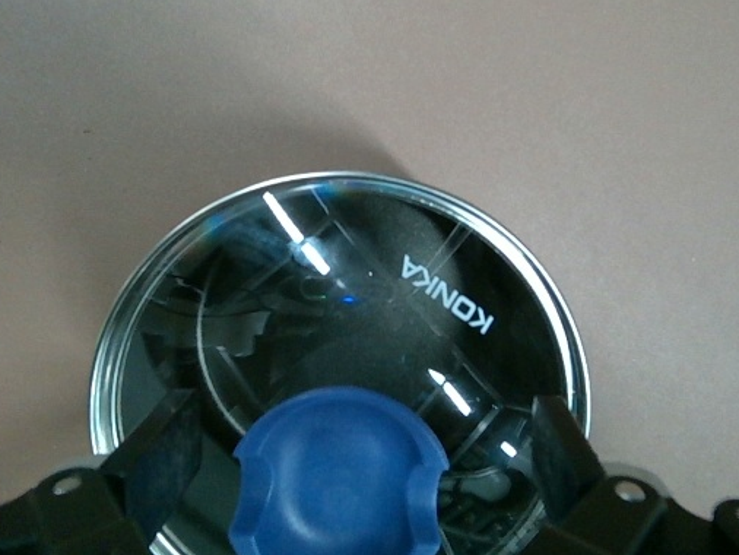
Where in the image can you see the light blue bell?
No light blue bell visible
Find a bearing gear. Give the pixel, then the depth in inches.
Not in the image
Compute the left/right, up/down and forward/back components of the move to the blue knob at (339, 475), in the hand frame.
Left 0.2 in, down 0.2 in, back 0.7 in
